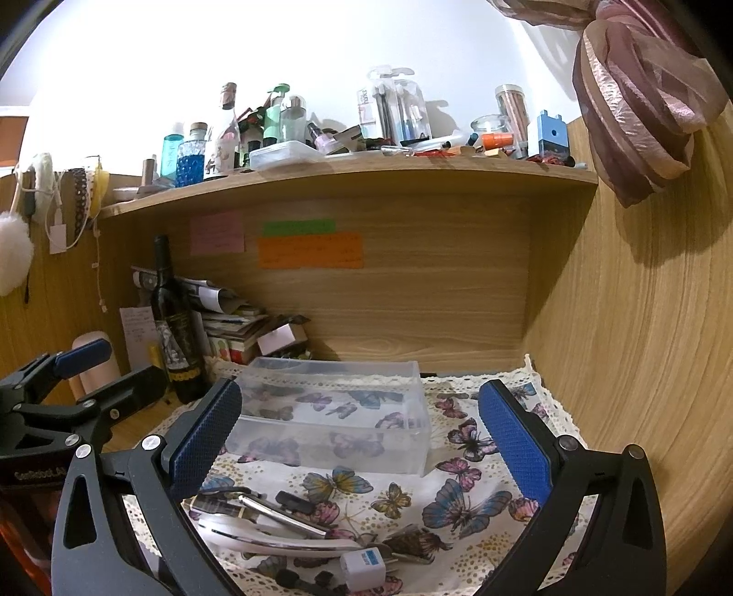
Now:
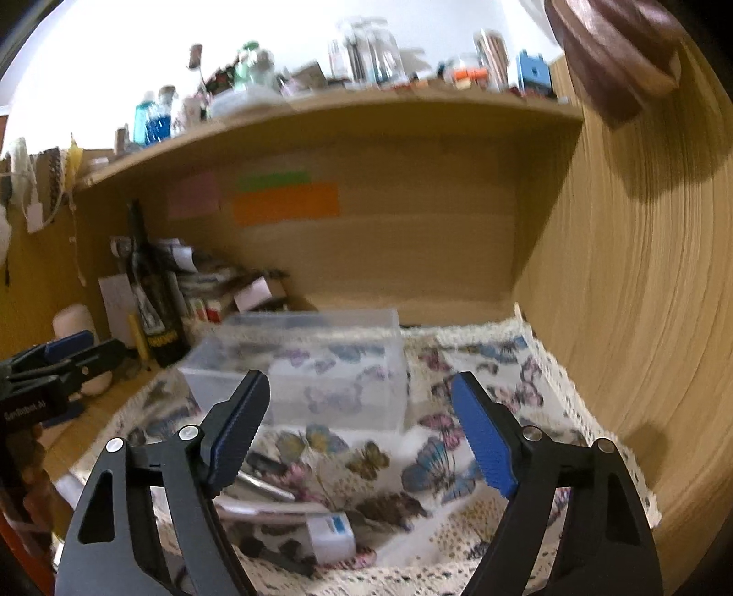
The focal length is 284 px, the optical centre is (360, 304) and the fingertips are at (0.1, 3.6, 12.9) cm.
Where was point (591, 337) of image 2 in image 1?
[595, 387]
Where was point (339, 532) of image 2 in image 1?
[373, 564]
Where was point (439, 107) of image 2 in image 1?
[468, 173]
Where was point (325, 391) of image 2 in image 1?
[349, 436]
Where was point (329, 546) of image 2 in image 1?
[361, 576]
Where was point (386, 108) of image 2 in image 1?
[420, 172]
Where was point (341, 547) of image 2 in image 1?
[373, 577]
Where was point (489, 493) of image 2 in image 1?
[502, 526]
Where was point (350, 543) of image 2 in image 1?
[382, 573]
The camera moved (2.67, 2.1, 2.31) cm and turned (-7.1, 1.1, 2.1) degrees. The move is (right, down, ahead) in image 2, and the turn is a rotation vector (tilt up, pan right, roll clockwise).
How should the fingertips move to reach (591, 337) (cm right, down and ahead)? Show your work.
Match in image 1: (595, 387)
Lens distortion: too large to triangulate
Depth by eye ≈ 22.7 cm
Right of the camera ≈ 24.7 cm
Down from the camera ≈ 3.5 cm
Offset = (right, down, depth) − fingertips = (24.7, 3.5, 22.7) − (0.1, 3.6, 12.9) = (24.6, -0.1, 9.8) cm
Between the fingers? no
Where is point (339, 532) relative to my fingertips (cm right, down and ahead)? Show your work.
Match in image 1: (373, 564)
Lens distortion: too large to triangulate
Depth by eye ≈ 14.3 cm
Right of the camera ≈ -1.3 cm
Down from the camera ≈ 15.2 cm
Offset = (right, down, depth) − fingertips = (-1.3, 15.2, 14.3) − (0.1, 3.6, 12.9) = (-1.4, 11.6, 1.4) cm
Between the fingers? no
